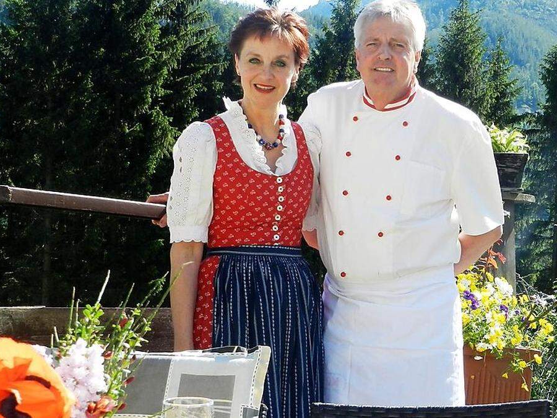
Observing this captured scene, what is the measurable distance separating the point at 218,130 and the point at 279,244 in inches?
11.1

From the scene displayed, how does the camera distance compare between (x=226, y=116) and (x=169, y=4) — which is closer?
(x=226, y=116)

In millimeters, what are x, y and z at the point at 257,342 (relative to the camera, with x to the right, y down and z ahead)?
(-44, 284, 1987)

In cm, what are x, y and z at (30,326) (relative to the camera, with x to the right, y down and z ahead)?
(-54, 25, 201)

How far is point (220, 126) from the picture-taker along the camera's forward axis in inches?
80.0

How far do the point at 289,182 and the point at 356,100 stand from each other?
30cm

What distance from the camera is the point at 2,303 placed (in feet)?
65.8

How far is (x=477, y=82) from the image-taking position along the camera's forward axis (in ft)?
106

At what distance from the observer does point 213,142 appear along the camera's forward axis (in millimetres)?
1996

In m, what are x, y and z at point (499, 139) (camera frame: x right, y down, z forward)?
(0.95, -0.30, 4.00)

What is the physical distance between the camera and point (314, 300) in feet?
6.77

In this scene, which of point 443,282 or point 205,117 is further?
point 205,117

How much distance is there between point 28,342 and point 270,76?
30.7 inches

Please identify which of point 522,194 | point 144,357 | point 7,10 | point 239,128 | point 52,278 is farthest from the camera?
point 7,10

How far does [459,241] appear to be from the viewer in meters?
2.21

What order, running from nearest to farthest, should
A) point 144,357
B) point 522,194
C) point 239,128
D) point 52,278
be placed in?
1. point 144,357
2. point 239,128
3. point 522,194
4. point 52,278

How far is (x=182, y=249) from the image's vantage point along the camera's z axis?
79.0 inches

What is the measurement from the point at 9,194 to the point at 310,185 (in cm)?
66

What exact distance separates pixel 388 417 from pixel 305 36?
3.69 feet

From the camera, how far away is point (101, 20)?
22700mm

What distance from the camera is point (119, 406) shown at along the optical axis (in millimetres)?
939

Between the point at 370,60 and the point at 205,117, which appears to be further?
the point at 205,117

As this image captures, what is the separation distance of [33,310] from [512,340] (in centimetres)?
176
